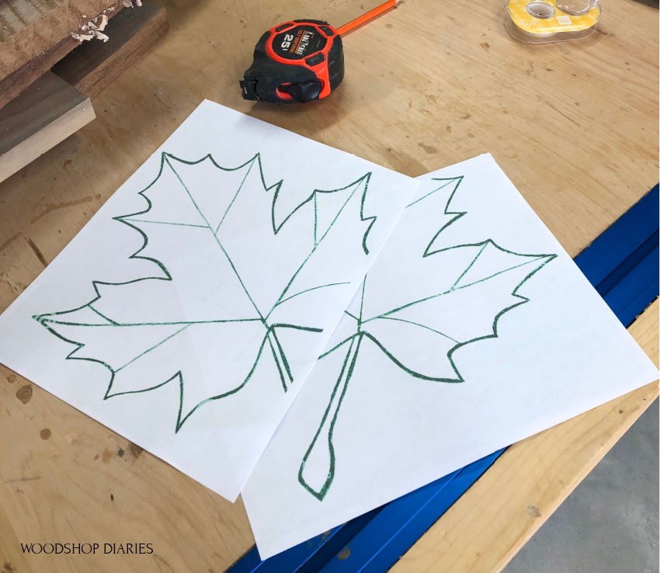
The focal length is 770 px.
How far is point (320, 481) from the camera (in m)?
0.497
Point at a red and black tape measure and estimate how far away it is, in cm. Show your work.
Location: (295, 63)
Edge pixels: (241, 89), (341, 41)
Span in pixels = √((341 - 241)² + (89 - 41)²) = 111 px
Actual span ≈ 9.2 cm
Distance = focal length × actual span / span in pixels = 770 × 9.2 / 111 = 63.8 cm
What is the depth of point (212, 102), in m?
0.675
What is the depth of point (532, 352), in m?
0.530
